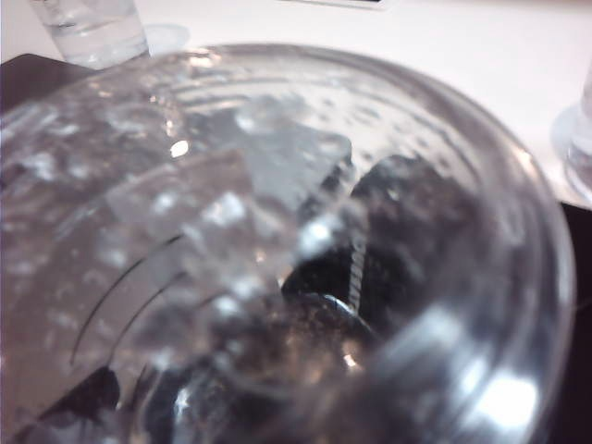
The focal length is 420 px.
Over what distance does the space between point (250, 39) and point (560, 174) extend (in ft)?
0.903

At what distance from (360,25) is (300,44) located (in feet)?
0.219

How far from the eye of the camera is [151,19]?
17.36 inches

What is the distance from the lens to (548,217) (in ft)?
0.598

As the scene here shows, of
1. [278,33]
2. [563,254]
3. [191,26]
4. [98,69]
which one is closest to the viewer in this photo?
[563,254]

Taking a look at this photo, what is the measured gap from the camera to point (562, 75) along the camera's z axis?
0.269 metres

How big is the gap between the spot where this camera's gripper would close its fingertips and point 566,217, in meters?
0.154

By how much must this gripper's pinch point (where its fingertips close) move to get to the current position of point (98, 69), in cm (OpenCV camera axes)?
(-15.1, -15.6, 23.7)

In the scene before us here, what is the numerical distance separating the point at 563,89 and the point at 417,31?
0.128 metres

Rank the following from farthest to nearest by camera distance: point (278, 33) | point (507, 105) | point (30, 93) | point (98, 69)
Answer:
point (278, 33) > point (98, 69) > point (30, 93) > point (507, 105)

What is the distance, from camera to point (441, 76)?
0.942 ft

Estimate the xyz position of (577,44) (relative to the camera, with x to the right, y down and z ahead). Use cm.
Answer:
(19.3, -12.3, 29.4)

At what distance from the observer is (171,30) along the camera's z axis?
412 millimetres

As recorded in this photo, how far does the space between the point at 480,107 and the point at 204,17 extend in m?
0.303

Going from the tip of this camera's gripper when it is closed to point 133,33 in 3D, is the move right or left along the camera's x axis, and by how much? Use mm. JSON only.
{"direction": "left", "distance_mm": 125}

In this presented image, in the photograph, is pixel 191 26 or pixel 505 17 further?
pixel 191 26

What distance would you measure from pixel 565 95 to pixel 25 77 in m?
0.381

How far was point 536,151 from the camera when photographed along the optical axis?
0.222 metres

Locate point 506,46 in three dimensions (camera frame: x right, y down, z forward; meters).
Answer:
(0.147, -0.125, 0.304)

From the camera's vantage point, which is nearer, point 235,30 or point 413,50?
point 413,50

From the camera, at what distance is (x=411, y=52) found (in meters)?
0.316

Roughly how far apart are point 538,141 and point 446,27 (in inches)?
6.26

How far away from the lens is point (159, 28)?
0.420m

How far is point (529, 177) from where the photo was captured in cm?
20.6

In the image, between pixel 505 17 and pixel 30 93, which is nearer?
pixel 30 93

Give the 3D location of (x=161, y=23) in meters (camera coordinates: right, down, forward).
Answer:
(-0.142, -0.199, 0.428)
